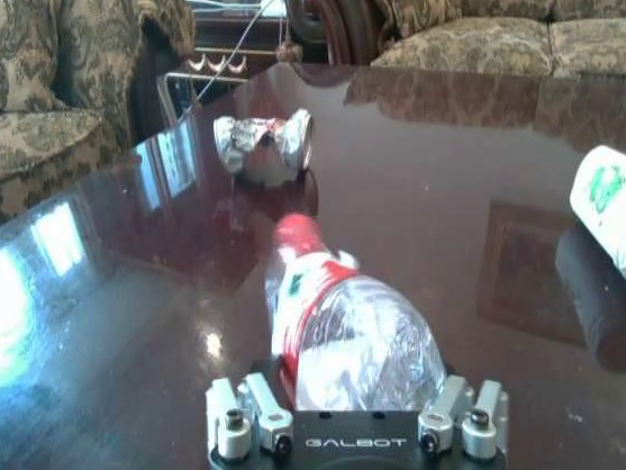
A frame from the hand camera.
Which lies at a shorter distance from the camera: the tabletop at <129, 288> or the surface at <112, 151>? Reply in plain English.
The tabletop at <129, 288>, I think.

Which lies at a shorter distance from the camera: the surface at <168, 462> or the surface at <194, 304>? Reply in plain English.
The surface at <168, 462>, I think.

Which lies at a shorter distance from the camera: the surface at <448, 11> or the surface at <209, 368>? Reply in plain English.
The surface at <209, 368>, I think.

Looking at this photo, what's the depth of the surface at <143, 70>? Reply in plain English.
It's about 97.5 centimeters away.

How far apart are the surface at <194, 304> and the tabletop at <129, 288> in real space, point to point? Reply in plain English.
Around 6.9 centimeters, point to point.

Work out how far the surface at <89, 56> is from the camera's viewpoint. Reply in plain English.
The camera is 95.2 centimeters from the surface at <89, 56>.

